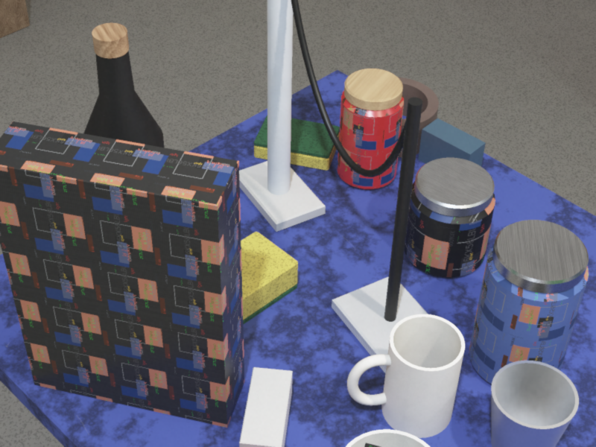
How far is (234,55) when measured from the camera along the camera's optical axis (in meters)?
2.55

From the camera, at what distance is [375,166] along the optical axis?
3.821ft

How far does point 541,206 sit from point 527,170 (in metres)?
1.08

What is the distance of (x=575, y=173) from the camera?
2.23m

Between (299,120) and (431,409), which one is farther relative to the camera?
(299,120)

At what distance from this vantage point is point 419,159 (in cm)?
123.6

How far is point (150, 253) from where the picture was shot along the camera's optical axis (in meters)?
0.81

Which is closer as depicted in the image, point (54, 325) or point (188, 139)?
point (54, 325)

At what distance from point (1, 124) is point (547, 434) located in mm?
1756

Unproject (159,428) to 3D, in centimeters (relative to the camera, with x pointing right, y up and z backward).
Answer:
(-12.7, -18.8, -93.7)

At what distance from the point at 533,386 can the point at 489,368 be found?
0.06 m

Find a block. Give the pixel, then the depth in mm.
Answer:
(449, 144), 1187 mm

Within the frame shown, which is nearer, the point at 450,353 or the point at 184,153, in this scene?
the point at 184,153

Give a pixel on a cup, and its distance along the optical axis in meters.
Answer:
(531,404), 0.929 meters

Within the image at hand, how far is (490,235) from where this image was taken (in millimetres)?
1140

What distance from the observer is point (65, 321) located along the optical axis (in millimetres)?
894

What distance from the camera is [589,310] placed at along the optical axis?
41.63 inches

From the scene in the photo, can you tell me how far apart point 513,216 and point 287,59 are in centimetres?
32.5

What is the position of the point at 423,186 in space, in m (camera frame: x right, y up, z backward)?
(0.128, 0.038, -1.042)
